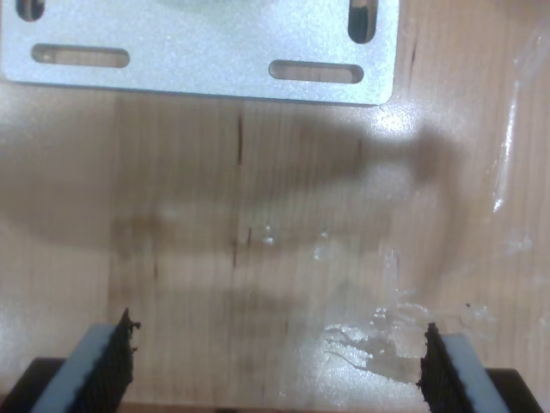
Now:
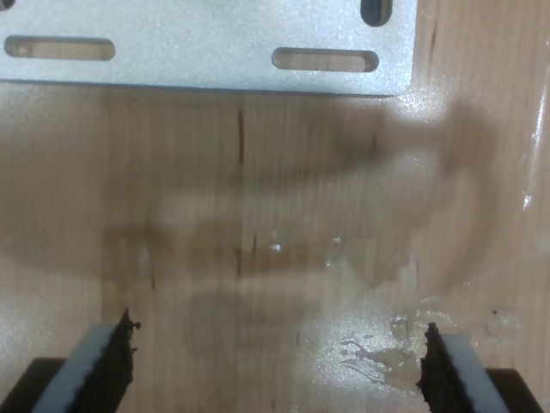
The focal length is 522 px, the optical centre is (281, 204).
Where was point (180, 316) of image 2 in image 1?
[179, 302]
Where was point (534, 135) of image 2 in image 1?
[503, 144]
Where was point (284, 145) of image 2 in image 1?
[278, 148]
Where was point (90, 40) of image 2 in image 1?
[108, 49]
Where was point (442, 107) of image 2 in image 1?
[418, 118]
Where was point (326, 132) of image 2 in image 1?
[316, 136]
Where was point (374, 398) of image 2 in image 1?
[356, 384]
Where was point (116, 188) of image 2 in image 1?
[125, 183]
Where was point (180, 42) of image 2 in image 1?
[188, 53]
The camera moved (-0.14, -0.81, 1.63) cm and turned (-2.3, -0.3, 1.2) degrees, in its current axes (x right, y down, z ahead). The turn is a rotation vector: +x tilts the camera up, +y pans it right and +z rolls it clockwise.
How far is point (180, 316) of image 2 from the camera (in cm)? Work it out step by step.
Match in image 1: (179, 302)
Lens distortion: small
Corrected for the turn = (179, 302) rotated by (2.3, 0.3, -1.2) degrees = (184, 282)
Shift in y = 282 - 316 = -34 px
Pixels from centre = 282 - 204 = 78 px
Depth = (focal length × move down - pixels from centre × move ahead) / shift = (522 × (-0.81) - 78 × 1.63) / (-34) = (-422.82 - 127.14) / (-34) = -549.96 / (-34) = 16.2 cm
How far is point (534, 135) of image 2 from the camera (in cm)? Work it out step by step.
Match in image 1: (503, 144)
Lens distortion: small
Corrected for the turn = (503, 144) rotated by (2.3, 0.3, -1.2) degrees = (506, 118)
Shift in x = 506 - 534 = -28 px
Pixels from centre = 506 - 281 = 225 px
Depth = (focal length × move right - pixels from centre × move ahead) / shift = (522 × (-0.14) - 225 × 1.63) / (-28) = (-73.08 - 366.75) / (-28) = -439.83 / (-28) = 15.7 cm
